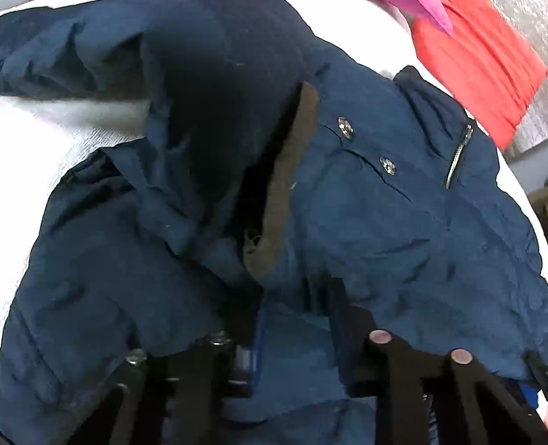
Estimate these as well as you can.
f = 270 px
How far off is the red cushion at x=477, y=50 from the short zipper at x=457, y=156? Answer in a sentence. In the real scene, the short zipper at x=457, y=156 and the red cushion at x=477, y=50 are separated by 46.8 centimeters, point to point.
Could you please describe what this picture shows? A dark navy garment with metal snaps and a short zipper lies spread over a white surface, with a black gripper at the bottom edge and a red-orange item in the upper right corner.
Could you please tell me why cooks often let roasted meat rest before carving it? Resting helps the meat hold on to more of its juices when it is cut.
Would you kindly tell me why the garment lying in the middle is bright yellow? It's actually dark navy blue, not yellow.
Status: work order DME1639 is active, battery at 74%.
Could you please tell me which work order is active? The active work order is DME1639.
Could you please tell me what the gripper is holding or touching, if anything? The gripper appears to be at the dark blue garment, but it isn't clear whether it is gripping the fabric.
